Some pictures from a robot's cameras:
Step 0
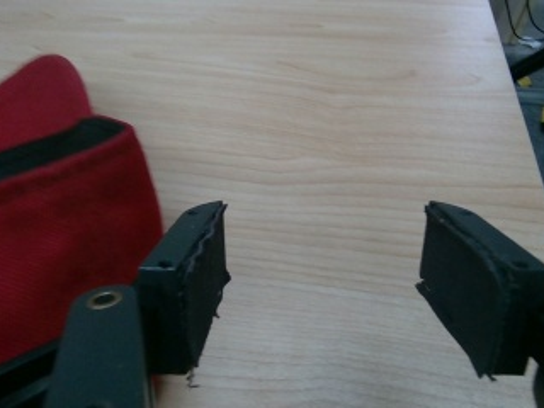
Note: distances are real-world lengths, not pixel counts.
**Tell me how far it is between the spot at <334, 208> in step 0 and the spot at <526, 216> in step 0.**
Roughly 9.2 centimetres.

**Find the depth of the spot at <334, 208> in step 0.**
Close to 18.5 centimetres.

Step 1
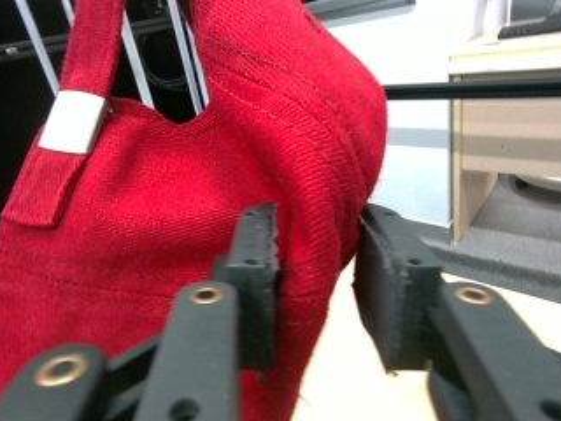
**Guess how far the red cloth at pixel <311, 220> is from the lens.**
Estimated at 8.5 centimetres.

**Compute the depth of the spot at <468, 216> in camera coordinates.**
Approximately 154.5 centimetres.

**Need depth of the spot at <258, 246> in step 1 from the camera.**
The camera is 8.2 centimetres from the spot at <258, 246> in step 1.

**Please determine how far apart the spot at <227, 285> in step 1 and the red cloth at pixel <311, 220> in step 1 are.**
Straight line: 2.4 centimetres.

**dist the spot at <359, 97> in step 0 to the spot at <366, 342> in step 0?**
It comes to 15.7 centimetres.

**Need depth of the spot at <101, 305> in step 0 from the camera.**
Maybe 6.8 centimetres.

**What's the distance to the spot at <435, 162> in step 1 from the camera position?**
Around 138.0 centimetres.

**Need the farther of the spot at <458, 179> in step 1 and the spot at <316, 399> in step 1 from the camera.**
That would be the spot at <458, 179> in step 1.

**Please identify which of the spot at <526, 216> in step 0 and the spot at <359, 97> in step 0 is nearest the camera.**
Closer: the spot at <526, 216> in step 0

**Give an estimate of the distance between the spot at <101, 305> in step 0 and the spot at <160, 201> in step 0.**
~13.5 centimetres

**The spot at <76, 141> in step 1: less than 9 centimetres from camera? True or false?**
false

